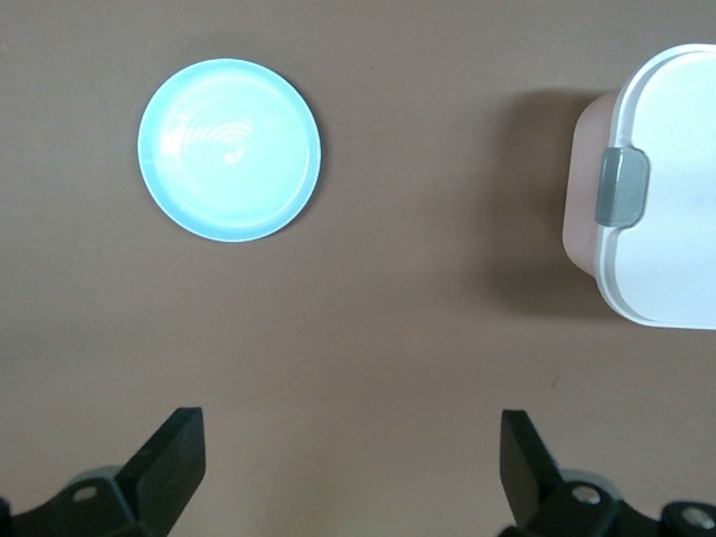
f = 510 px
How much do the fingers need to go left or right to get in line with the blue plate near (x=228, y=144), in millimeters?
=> 153 millimeters to the left, approximately.
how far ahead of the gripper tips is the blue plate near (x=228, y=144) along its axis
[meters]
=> 0.376 meters in the pointing direction.
